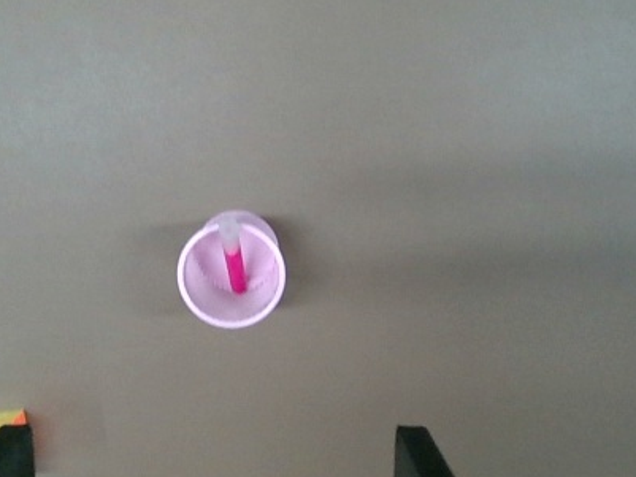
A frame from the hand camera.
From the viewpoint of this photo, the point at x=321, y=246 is 24.1in away.
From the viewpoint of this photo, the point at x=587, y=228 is 24.8in away.
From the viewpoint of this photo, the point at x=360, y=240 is 24.2in away.
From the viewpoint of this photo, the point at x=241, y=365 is 24.6in away.
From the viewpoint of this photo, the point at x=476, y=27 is 23.3in away.
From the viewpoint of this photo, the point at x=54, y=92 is 22.4in away.
